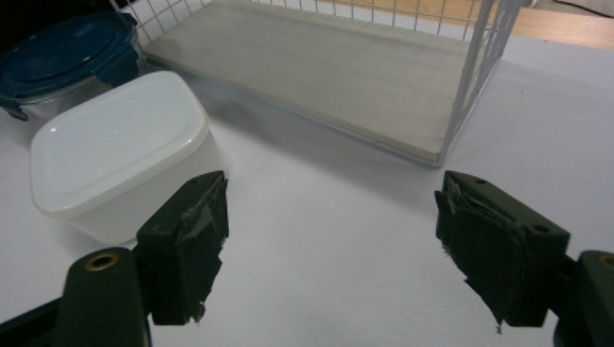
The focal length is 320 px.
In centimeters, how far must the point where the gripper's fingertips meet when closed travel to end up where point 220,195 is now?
3.9

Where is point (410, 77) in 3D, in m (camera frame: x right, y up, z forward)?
(0.097, 0.089, 0.292)

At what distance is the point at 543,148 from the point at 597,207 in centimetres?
5.5

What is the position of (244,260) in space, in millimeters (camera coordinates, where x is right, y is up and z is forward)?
(-45, -63, 224)

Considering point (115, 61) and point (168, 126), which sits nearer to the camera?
point (168, 126)

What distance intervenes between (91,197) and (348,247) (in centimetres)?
17.0

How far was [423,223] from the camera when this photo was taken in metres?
0.221

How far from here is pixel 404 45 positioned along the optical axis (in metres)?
0.322

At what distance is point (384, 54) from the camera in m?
0.318

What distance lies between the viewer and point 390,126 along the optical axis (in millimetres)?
259

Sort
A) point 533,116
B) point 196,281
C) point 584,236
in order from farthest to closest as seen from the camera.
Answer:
point 533,116
point 584,236
point 196,281

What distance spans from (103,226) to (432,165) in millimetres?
246

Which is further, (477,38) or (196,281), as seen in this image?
(477,38)

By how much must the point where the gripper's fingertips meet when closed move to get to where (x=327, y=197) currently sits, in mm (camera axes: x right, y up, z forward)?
(8, -12, 133)

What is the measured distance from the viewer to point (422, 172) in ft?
0.806

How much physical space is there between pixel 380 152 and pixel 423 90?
0.237 feet

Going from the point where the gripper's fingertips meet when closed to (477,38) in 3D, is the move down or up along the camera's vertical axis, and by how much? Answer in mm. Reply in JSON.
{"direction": "up", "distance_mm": 77}

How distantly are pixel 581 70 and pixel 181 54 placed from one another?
41.8 cm

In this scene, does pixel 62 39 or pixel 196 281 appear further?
pixel 62 39

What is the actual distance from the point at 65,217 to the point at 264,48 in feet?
0.841

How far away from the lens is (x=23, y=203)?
0.291 metres

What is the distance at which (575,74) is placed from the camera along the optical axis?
286mm

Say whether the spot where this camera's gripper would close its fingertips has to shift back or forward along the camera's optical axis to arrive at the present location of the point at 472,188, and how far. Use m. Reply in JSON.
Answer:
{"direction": "back", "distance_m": 0.028}

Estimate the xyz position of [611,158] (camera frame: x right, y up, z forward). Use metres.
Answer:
(0.224, 0.011, 0.230)

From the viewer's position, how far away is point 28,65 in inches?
12.19

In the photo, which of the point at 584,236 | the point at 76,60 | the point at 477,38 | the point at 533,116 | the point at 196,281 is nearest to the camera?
the point at 196,281

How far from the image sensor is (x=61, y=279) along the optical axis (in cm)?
23.7
